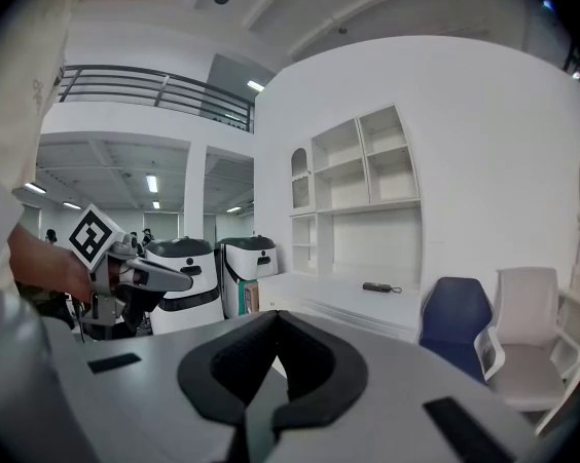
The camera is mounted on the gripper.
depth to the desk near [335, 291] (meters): 0.876
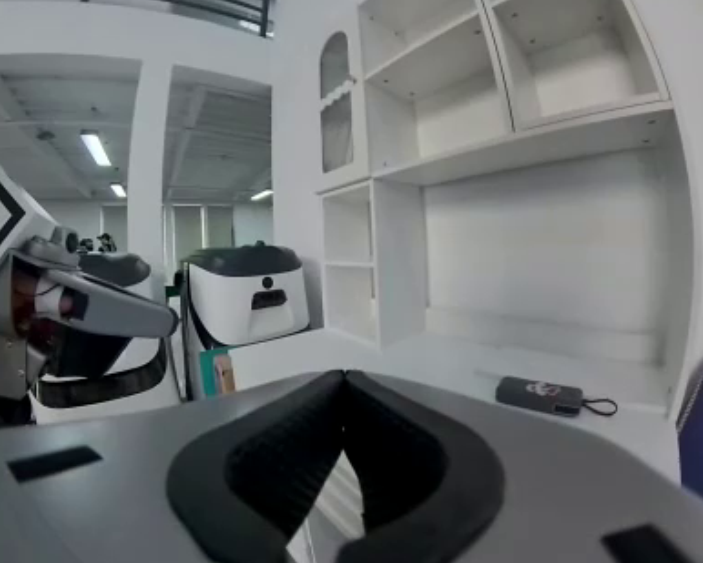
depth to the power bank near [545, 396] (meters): 0.434
